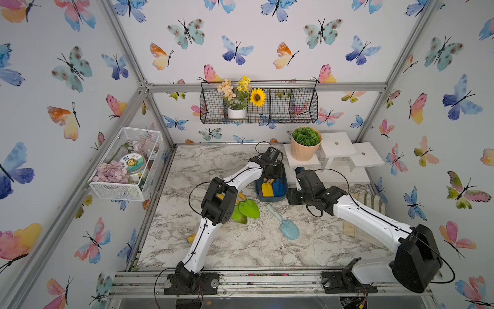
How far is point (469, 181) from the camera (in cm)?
59.7
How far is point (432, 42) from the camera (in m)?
0.723
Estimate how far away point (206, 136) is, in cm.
123.1
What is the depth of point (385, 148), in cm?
99.8
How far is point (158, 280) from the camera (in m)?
0.727
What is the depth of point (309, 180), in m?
0.634
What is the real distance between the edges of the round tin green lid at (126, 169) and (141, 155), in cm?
6.4
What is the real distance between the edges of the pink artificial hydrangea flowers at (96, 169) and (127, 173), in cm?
8.6
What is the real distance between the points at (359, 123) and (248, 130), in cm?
65.8
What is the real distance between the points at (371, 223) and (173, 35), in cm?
97.4
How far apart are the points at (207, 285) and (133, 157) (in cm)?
55.4
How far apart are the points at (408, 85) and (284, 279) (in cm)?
105.7
